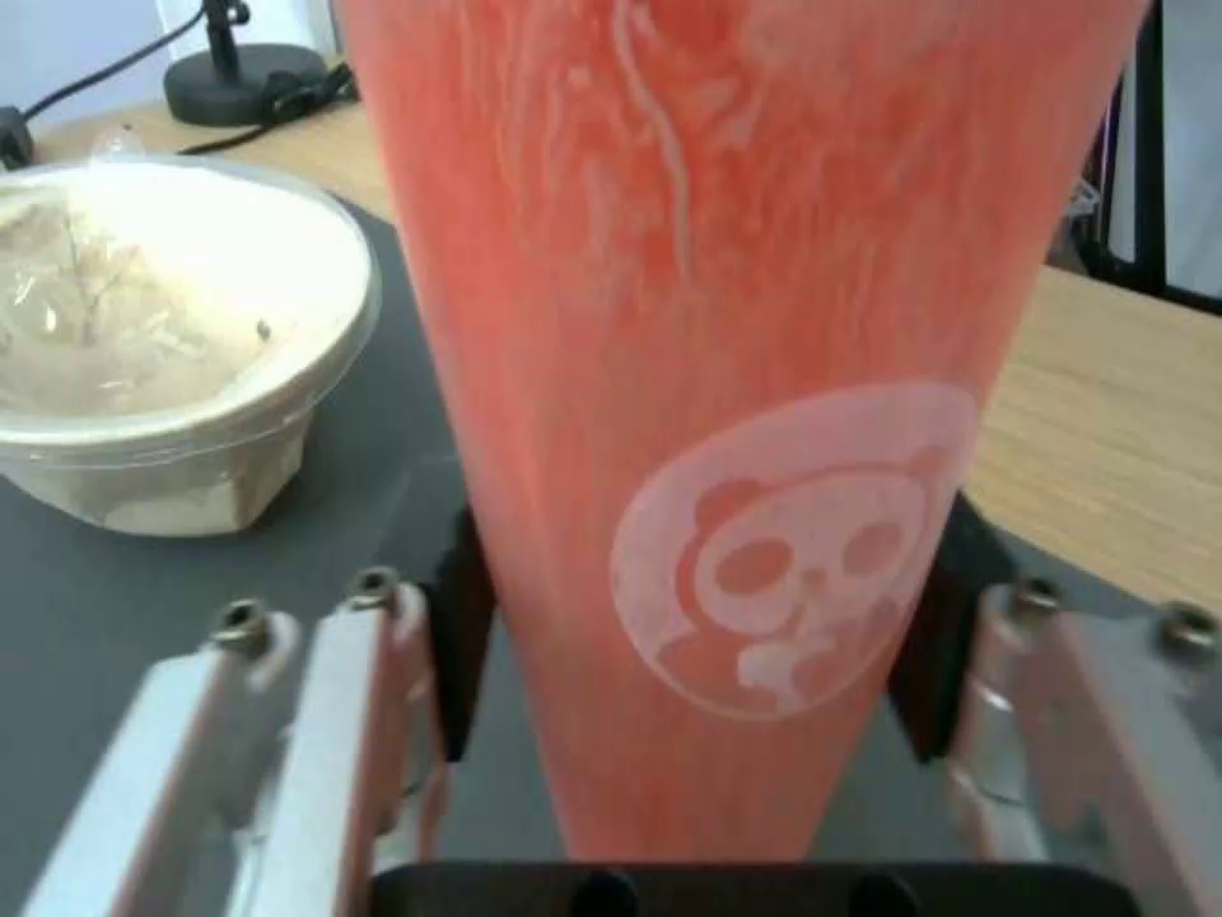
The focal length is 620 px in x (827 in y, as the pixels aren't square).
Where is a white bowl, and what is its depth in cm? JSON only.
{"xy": [185, 313], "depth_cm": 28.0}
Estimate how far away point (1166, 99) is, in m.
1.889
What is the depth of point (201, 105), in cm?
54.5
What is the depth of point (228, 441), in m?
0.190
